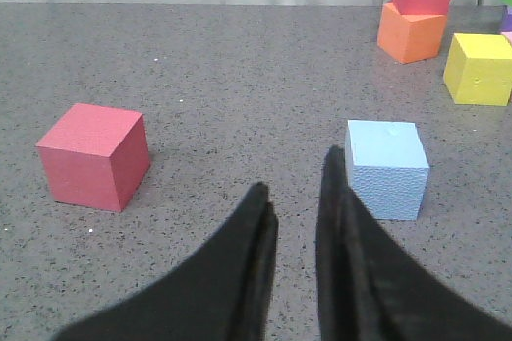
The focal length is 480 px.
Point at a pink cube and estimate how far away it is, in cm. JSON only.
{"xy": [94, 149], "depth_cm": 37.1}
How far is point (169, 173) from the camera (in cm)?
44.2
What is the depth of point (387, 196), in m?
0.391
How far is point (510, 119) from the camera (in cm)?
54.0
